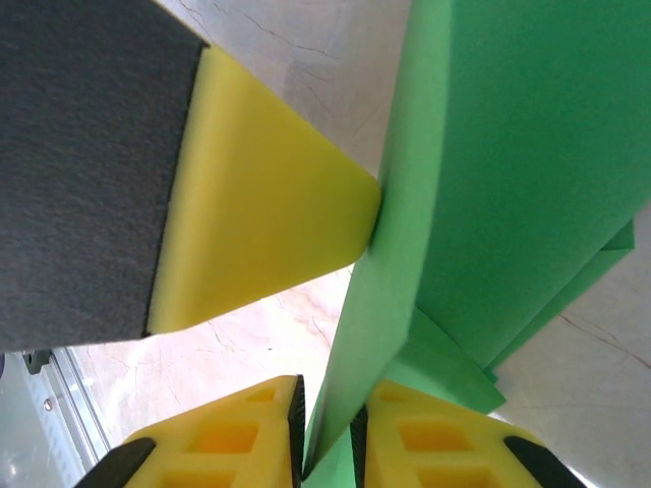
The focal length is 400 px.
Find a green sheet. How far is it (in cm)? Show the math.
Position in the image: (519, 131)
Edges: (380, 215), (605, 268)
Size in pixels = sqrt((605 - 380)**2 + (268 - 215)**2) = 231 px
Physical size ~ 4.6 cm
Distance = focal length * physical size / size in pixels = 400 * 4.6 / 231 = 8.0 cm
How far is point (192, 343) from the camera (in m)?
0.18
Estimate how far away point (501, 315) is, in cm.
9.1
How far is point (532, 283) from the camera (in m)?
0.09
